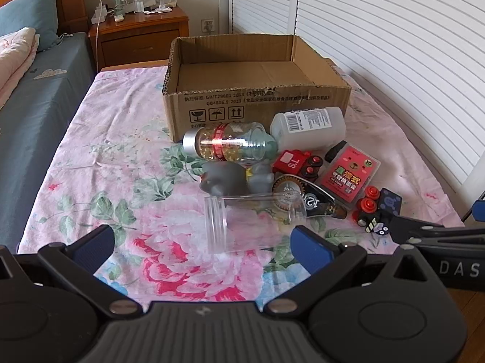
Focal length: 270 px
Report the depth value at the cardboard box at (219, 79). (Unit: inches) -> Looking through the camera, the cardboard box at (219, 79) is about 18.9 in away.
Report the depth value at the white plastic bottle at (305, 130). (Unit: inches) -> Looking through the camera, the white plastic bottle at (305, 130) is about 11.7 in away.
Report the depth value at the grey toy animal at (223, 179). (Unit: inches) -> Looking through the camera, the grey toy animal at (223, 179) is about 10.5 in away.
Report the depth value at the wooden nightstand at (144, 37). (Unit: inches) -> Looking through the camera, the wooden nightstand at (144, 37) is about 45.4 in away.
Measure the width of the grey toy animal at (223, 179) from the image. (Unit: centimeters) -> The true width of the grey toy animal at (223, 179) is 4.5 cm.
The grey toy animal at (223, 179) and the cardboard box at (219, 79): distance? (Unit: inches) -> Going straight from the grey toy animal at (223, 179) to the cardboard box at (219, 79) covers 10.7 in.
